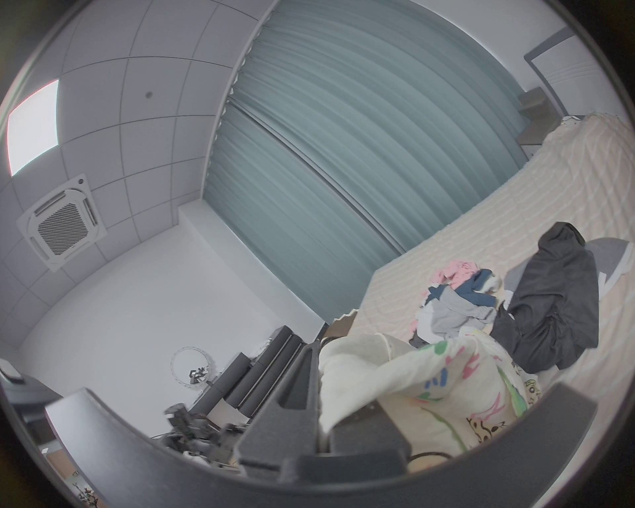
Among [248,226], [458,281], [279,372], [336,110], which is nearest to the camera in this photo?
[458,281]

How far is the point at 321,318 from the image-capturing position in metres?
2.517

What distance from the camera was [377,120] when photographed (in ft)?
3.442

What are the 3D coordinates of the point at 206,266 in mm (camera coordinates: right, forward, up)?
(-1682, 2329, -185)

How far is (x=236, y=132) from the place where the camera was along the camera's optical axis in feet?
5.287

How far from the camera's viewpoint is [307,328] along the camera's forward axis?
2.328m

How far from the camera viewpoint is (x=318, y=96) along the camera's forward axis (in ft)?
3.642

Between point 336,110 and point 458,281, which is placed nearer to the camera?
point 458,281

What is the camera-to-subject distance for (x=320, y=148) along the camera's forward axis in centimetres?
134.4

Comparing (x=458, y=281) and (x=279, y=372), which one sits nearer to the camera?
(x=458, y=281)

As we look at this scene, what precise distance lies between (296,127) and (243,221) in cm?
143.4

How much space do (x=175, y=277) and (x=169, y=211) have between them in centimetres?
100.0

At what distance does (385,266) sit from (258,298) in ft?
5.418

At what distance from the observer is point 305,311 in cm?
245.0

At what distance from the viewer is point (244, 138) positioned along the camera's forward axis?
5.276ft

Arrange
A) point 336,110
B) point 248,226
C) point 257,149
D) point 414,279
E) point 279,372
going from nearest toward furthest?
point 414,279 → point 336,110 → point 257,149 → point 279,372 → point 248,226

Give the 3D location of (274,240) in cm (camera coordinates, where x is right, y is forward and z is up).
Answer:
(-55.7, 218.0, 17.2)

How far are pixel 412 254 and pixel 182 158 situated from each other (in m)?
2.721

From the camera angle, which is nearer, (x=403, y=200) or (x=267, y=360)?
(x=403, y=200)

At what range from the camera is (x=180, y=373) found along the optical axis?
1410 mm

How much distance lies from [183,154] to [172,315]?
2033 millimetres

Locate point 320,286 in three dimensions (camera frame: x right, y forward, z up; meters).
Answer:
(0.043, 2.209, -0.417)

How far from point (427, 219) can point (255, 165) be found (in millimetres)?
1816
